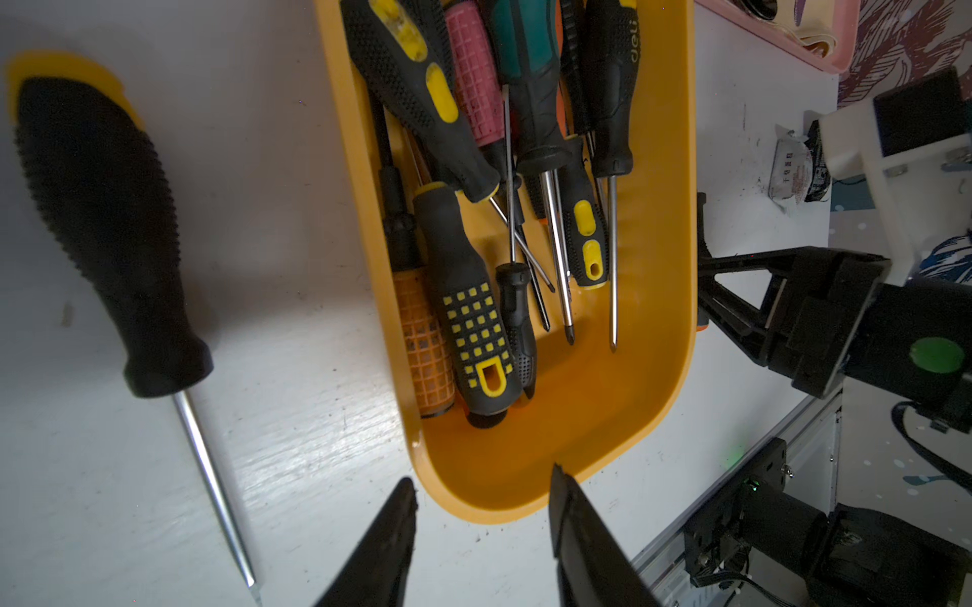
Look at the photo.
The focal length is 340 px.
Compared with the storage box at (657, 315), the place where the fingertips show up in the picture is lower.
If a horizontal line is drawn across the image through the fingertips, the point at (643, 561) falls below it.
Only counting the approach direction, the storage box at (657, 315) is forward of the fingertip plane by 10.4 centimeters.
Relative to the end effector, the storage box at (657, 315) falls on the right.
